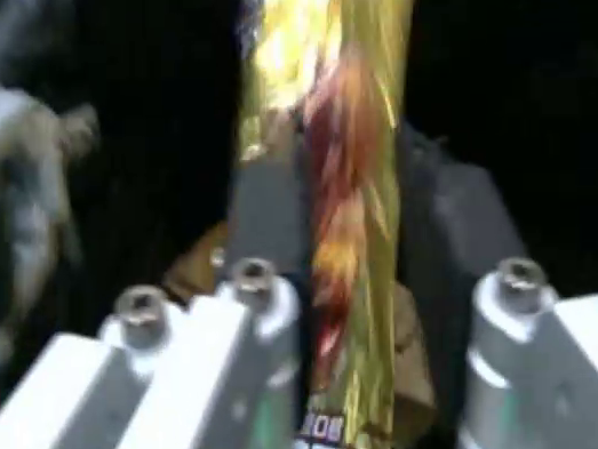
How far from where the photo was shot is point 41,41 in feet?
0.63

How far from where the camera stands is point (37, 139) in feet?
0.56

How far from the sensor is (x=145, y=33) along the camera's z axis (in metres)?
0.23

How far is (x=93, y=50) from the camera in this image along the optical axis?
0.21 meters
